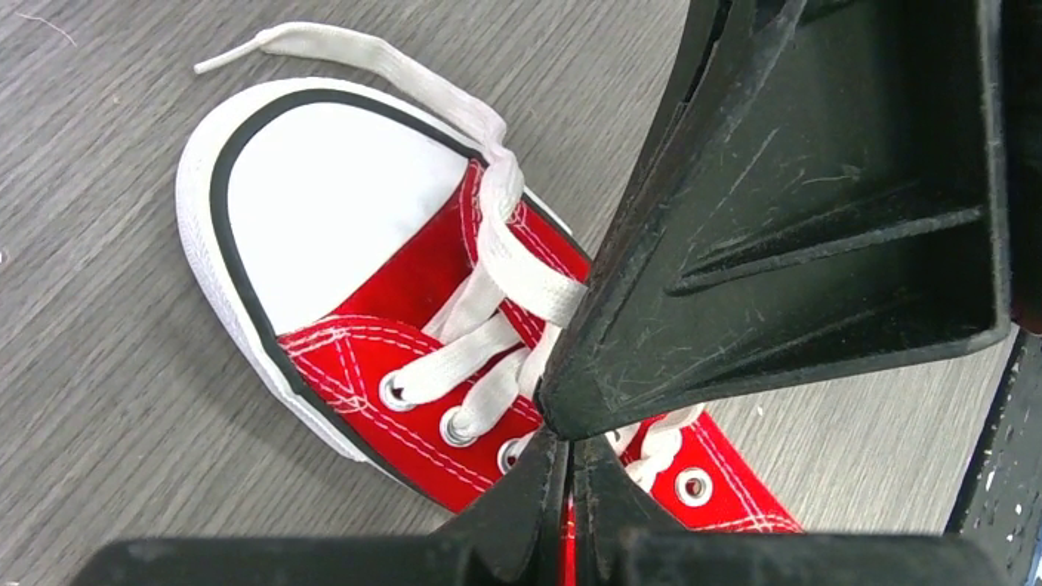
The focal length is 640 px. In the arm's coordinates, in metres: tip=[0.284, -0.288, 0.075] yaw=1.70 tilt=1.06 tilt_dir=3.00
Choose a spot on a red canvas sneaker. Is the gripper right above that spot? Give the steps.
Red canvas sneaker: at (388, 265)
Going straight down, the gripper lands at: (484, 436)
Error right in the image ≈ -0.038 m
Error up in the image ≈ 0.040 m
Image right, in the arm's axes = (cos(yaw), sin(yaw)) = (cos(1.70), sin(1.70)) = (-0.129, 0.992)
Image up, in the arm's axes = (-sin(yaw), cos(yaw)) = (-0.992, -0.129)
Move = error right · image right + error up · image up = -0.038 · (-0.129, 0.992) + 0.040 · (-0.992, -0.129) = (-0.035, -0.043) m
New position = tip + move = (0.284, -0.288) + (-0.035, -0.043) = (0.249, -0.331) m
Distance to move = √((-0.035)² + (-0.043)²) = 0.055 m
Lined up (within 0.02 m)? 0.055 ≥ 0.02, so no
